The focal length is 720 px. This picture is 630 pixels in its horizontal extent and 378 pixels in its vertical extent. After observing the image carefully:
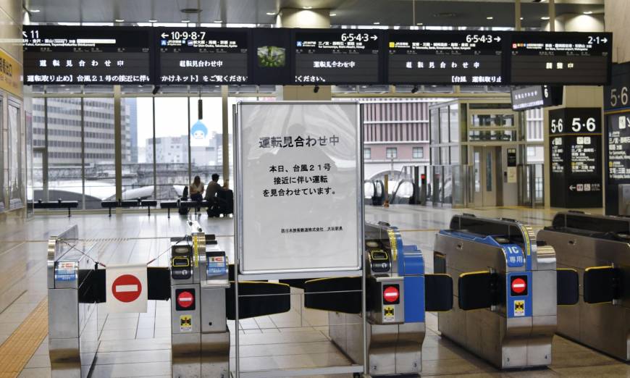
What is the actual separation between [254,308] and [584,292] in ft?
7.57

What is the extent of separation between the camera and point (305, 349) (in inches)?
215

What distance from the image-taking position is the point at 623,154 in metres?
10.0

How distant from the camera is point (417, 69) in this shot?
32.1ft

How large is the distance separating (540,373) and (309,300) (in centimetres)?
159

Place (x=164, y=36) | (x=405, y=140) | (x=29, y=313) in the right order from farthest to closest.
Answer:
(x=405, y=140) → (x=164, y=36) → (x=29, y=313)

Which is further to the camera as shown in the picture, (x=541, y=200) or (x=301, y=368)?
(x=541, y=200)

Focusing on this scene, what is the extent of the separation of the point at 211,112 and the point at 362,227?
19927 mm

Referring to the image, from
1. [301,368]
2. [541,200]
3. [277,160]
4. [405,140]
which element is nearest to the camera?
[277,160]

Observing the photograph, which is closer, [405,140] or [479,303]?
[479,303]

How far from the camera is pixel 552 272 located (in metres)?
4.72

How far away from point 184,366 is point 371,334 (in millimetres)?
1189

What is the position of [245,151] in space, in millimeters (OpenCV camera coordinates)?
(-395, -211, 4082)

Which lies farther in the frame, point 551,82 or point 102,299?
point 551,82

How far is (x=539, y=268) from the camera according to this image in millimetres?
4695

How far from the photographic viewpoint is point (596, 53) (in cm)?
1019

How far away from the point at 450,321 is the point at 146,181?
18.9 m

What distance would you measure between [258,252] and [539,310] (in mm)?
1958

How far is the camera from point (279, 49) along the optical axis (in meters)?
9.48

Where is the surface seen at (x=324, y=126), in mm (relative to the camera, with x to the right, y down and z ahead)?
(52, -360, 4148)

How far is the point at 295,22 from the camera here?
14.9m

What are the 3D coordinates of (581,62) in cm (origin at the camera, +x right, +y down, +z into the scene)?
(374, -178, 1016)

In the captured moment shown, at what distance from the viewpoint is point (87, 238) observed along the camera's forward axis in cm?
1309
